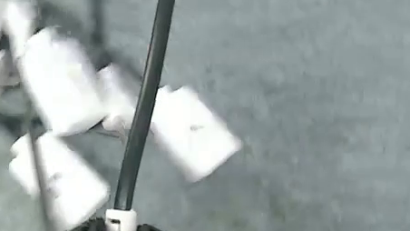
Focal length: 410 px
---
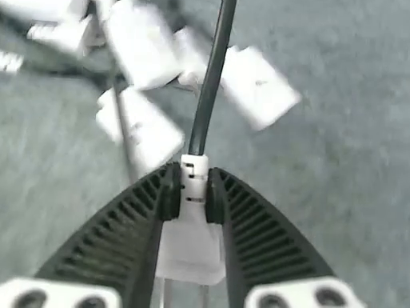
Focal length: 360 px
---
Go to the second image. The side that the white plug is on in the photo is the left.
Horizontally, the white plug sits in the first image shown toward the left.
